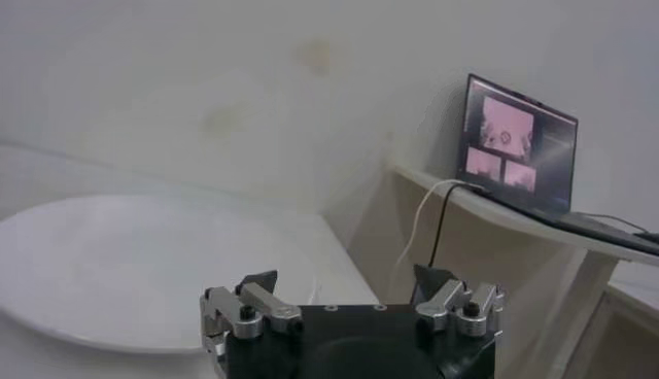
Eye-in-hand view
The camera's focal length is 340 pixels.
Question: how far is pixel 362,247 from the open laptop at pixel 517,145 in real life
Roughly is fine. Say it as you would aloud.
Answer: forty-four centimetres

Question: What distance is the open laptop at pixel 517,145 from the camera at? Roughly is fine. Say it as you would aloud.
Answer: eighty-one centimetres

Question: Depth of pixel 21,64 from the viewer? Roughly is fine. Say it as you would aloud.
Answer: fifty-seven centimetres

